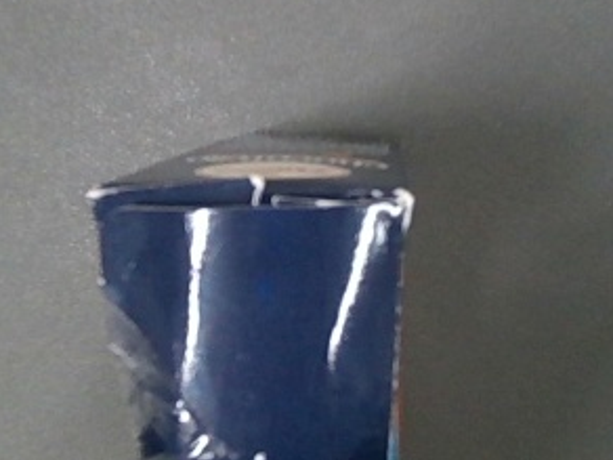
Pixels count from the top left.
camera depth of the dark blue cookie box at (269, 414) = 114 mm
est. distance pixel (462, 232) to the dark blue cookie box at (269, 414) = 114 mm
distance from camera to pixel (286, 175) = 127 mm
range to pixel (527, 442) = 224 mm
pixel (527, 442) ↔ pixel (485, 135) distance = 85 mm
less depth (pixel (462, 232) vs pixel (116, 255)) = pixel (116, 255)
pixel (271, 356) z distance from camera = 112 mm
